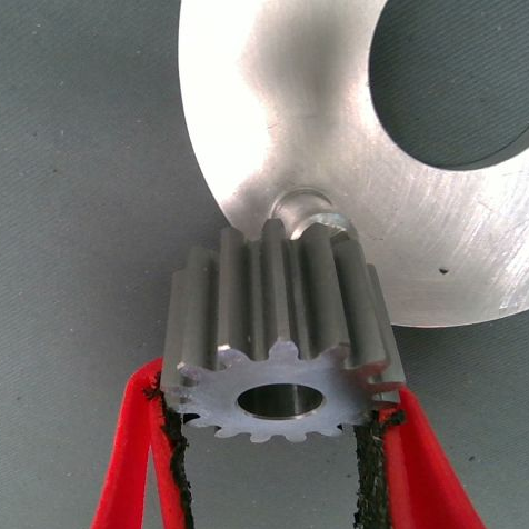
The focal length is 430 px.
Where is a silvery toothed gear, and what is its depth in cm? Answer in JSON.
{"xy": [279, 345], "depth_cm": 6.6}
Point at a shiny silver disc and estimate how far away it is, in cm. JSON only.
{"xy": [465, 243], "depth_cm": 11.2}
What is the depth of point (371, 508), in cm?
7.8
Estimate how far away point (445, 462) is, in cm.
6.6
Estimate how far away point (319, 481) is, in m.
0.15
